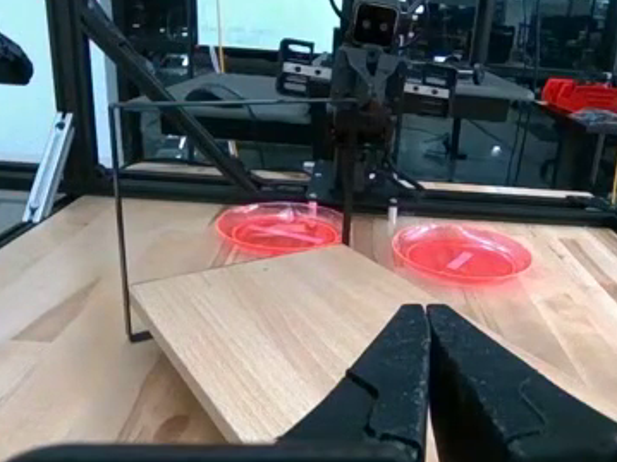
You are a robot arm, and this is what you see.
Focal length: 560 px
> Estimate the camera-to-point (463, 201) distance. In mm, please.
783
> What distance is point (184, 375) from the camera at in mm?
347
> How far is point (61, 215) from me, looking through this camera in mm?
703
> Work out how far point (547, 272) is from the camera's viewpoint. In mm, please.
590
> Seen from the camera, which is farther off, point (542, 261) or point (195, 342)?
point (542, 261)
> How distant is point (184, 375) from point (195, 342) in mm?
28
